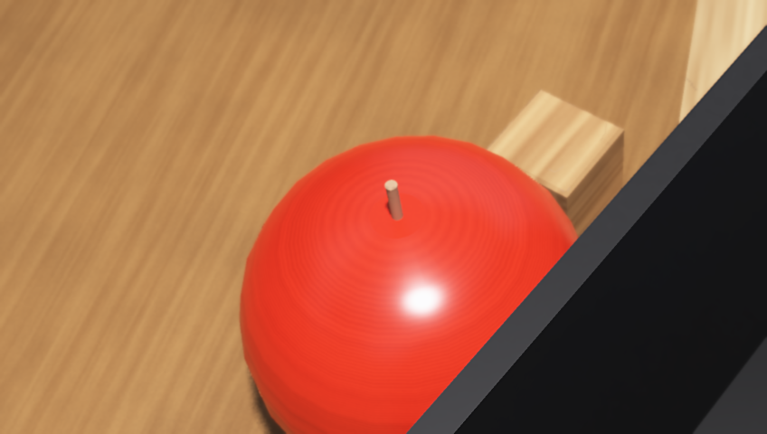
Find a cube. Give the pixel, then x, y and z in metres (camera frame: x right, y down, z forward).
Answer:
[566, 155], at (0.046, -0.016, 0.325)

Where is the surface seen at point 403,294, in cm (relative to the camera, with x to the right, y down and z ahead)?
(0.4, 1.5, 25.3)

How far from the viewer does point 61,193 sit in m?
0.374

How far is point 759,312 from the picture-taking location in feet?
0.962

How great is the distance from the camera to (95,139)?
385mm

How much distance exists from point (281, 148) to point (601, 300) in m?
0.186

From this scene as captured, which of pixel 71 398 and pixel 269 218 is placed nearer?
pixel 269 218

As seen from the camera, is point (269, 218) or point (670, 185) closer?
point (670, 185)

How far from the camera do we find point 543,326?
187 millimetres

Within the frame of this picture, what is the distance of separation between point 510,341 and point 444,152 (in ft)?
0.312

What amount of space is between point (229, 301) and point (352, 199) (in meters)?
0.088

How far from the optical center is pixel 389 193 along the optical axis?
253 mm

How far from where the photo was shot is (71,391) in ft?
1.094

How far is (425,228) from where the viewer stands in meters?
0.259

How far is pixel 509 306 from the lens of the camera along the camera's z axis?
25.6 cm

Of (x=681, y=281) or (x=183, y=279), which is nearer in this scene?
(x=681, y=281)

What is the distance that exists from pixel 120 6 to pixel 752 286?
0.233 metres

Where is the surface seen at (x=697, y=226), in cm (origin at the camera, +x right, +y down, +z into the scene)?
(5.4, 0.2, 22.2)
